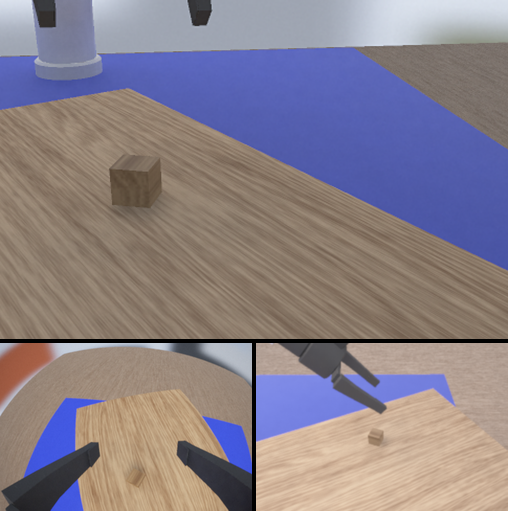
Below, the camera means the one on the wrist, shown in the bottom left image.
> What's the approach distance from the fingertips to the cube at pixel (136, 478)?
0.068 meters.
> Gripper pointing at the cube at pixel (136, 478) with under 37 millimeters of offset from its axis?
No
